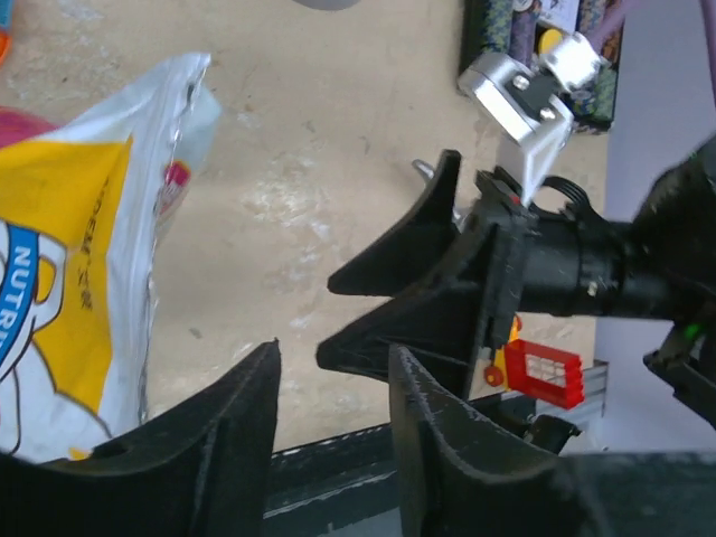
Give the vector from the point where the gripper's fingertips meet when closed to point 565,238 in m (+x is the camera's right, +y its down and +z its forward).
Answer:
(0.118, -0.041, 0.107)

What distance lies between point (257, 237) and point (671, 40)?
68.3cm

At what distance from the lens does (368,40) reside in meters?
0.53

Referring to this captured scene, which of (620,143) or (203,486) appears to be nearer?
(203,486)

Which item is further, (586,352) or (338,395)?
(586,352)

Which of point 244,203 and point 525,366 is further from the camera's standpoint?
point 525,366

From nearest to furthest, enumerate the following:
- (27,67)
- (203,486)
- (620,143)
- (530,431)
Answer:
(203,486)
(27,67)
(530,431)
(620,143)

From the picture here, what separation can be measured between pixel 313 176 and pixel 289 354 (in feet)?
0.63

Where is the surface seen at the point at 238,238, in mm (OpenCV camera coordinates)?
(-117, -29, 473)

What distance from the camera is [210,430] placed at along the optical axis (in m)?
0.08

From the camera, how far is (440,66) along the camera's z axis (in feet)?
1.93

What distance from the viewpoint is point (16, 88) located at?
1.207ft

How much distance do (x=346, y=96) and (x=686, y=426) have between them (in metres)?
0.70

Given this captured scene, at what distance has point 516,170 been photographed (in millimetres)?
237

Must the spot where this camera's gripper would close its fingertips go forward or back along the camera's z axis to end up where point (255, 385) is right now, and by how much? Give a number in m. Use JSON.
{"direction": "back", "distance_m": 0.043}

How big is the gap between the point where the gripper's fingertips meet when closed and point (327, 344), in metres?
0.10

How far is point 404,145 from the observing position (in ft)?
1.87

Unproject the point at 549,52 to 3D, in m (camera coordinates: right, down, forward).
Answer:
(0.088, -0.099, 0.219)

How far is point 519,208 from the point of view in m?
0.21

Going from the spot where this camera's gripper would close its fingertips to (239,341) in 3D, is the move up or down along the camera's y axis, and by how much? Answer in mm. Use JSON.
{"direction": "down", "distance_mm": 48}

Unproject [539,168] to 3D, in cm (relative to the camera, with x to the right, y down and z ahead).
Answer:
(8.9, -4.9, 23.5)

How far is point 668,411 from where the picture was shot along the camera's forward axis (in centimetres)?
74.9

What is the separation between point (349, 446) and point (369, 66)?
0.44 meters

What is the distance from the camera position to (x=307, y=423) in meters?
0.53

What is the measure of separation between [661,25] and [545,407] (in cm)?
60.8

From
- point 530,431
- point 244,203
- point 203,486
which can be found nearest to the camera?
point 203,486

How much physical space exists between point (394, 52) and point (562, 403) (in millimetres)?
466
